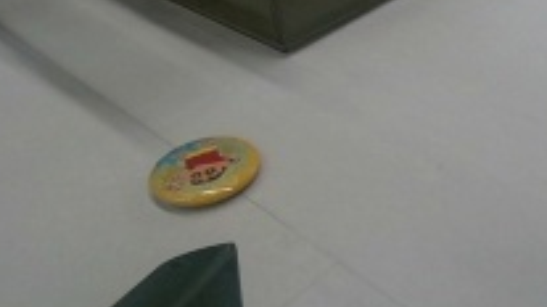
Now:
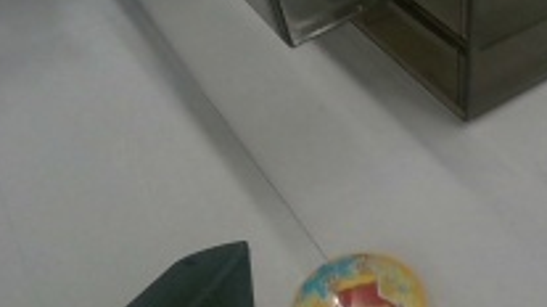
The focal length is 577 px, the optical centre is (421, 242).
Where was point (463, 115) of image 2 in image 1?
[283, 48]
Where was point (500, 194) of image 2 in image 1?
[317, 89]
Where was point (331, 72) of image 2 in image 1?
[174, 42]
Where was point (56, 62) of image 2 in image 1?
out of view
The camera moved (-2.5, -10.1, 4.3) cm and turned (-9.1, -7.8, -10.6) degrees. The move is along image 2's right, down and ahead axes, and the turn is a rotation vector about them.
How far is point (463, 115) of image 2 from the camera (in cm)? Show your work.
Match in image 1: (283, 48)
Lens distortion: small
With the camera's turn undone = (283, 48) rotated by (9.1, 7.8, 10.6) degrees = (405, -72)
Disparity in y = -72 − 115 = -187 px
Pixels from centre = -72 − 242 = -314 px
Depth = (focal length × move down − pixels from centre × move ahead) ÷ disparity = (577 × (-10.1) − (-314) × 4.3) ÷ (-187) = (-5827.7 − (-1350.2)) ÷ (-187) = -4477.5 ÷ (-187) = 23.9 cm
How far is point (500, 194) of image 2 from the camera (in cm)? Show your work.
Match in image 1: (317, 89)
Lens distortion: small
With the camera's turn undone = (317, 89) rotated by (9.1, 7.8, 10.6) degrees = (432, -22)
Disparity in y = -22 − 194 = -216 px
Pixels from centre = -22 − 242 = -264 px
Depth = (focal length × move down − pixels from centre × move ahead) ÷ disparity = (577 × (-10.1) − (-264) × 4.3) ÷ (-216) = (-5827.7 − (-1135.2)) ÷ (-216) = -4692.5 ÷ (-216) = 21.7 cm
